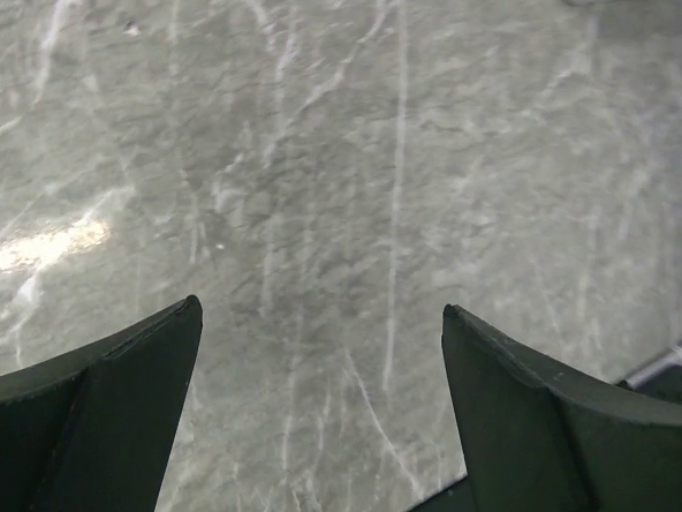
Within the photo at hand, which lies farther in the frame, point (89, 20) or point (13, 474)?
point (89, 20)

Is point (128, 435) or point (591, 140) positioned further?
point (591, 140)

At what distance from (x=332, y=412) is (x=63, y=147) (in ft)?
0.869

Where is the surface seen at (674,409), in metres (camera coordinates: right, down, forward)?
(0.055, 0.025, 0.073)

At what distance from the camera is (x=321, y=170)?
0.353 meters

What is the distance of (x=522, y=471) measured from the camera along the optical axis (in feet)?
0.276

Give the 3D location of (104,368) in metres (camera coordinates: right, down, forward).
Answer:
(-0.047, 0.022, 0.089)

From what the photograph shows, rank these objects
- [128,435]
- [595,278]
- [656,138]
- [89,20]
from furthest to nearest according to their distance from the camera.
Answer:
[656,138], [595,278], [89,20], [128,435]

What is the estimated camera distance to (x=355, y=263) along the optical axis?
361 mm

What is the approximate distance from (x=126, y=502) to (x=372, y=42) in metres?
0.366

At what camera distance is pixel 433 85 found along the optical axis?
15.50 inches

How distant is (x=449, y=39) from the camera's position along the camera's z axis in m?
0.402

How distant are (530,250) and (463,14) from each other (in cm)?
22.6

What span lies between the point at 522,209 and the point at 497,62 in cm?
13.9

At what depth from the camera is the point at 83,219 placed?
29.0 centimetres

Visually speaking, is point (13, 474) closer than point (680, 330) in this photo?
Yes

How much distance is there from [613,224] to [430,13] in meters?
0.286

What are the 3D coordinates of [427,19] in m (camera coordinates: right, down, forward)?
(0.076, -0.207, 0.394)

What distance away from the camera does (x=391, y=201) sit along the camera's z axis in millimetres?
375

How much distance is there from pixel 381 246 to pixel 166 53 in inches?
8.36

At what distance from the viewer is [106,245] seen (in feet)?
0.967

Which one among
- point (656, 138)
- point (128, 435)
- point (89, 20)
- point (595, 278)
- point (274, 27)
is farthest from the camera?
point (656, 138)

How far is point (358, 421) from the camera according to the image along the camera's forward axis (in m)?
0.358
